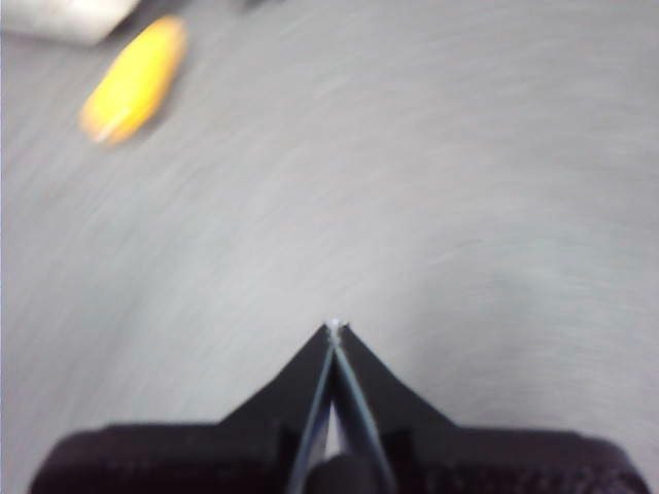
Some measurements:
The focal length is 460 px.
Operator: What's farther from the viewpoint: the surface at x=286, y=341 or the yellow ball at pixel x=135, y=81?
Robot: The yellow ball at pixel x=135, y=81
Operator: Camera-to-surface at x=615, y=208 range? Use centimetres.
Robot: 44.0 centimetres
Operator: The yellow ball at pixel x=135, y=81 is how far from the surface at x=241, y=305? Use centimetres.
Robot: 22.4 centimetres
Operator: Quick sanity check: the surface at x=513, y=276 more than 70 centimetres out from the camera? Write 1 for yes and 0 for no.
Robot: 0
